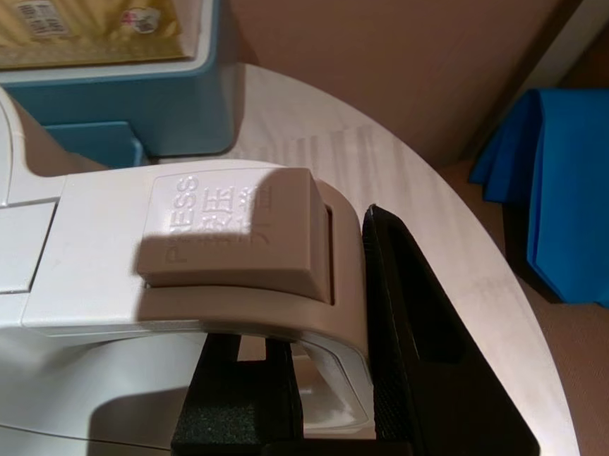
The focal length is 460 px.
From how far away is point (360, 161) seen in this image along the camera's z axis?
1.080 ft

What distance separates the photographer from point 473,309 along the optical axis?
0.276 meters

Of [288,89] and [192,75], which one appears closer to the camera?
[192,75]

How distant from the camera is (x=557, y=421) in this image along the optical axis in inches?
9.43

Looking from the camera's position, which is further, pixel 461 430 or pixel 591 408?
pixel 591 408

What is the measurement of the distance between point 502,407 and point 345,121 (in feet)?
0.966

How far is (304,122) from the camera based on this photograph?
0.346 meters

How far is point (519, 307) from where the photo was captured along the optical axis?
0.274 meters

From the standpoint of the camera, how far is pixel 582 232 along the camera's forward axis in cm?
50.8

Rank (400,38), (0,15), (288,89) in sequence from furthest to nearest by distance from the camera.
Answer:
(400,38) → (288,89) → (0,15)

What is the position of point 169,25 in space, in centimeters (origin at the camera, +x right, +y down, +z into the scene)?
(-7.1, -10.6, 23.8)

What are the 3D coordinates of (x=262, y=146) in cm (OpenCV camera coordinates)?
(-3.2, -6.0, 33.9)

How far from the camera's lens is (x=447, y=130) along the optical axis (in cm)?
66.5

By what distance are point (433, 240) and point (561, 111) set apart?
30.1cm

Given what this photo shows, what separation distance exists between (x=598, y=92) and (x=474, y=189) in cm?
20.8

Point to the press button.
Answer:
(235,230)

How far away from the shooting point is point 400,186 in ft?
1.046

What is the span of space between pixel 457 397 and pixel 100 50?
25.6 cm
